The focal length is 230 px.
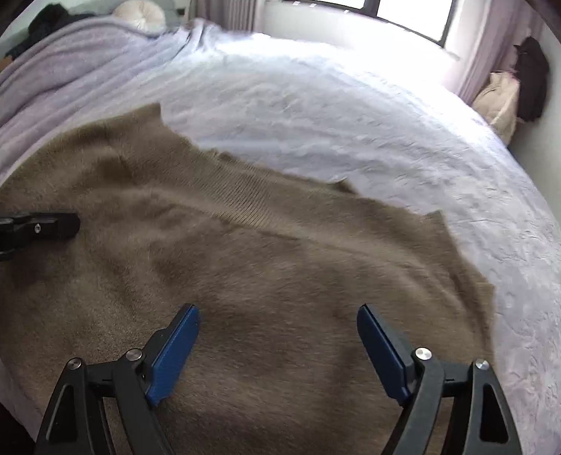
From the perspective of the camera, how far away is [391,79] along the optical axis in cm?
67.4

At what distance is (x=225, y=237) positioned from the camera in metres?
0.163

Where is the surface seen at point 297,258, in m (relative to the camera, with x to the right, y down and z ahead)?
(0.012, 0.021, 0.157)

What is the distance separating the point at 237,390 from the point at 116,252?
128 millimetres

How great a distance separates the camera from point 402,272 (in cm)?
15.6

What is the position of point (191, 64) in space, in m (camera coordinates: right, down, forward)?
(-0.292, -0.556, 0.590)

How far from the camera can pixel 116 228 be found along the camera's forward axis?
154 millimetres

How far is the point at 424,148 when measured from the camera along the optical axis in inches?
12.98

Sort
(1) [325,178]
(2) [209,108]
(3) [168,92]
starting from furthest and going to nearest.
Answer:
(3) [168,92] > (2) [209,108] > (1) [325,178]

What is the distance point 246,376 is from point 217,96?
17.64 inches

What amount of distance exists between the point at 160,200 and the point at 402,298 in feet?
0.680

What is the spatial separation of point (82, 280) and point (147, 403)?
13.2cm

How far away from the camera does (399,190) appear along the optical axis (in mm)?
251

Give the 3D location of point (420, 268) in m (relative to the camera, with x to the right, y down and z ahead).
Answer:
(0.114, 0.031, 0.161)

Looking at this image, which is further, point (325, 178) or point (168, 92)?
point (168, 92)

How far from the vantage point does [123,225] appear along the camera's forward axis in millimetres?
158

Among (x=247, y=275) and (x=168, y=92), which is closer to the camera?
(x=247, y=275)

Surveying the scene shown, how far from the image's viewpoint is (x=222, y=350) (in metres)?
0.111

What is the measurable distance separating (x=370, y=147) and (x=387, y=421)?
1.065 feet

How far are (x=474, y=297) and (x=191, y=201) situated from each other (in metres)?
0.256

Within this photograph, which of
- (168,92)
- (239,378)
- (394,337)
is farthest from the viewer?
(168,92)

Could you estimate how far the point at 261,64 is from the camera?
573 millimetres

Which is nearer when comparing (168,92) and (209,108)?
(209,108)
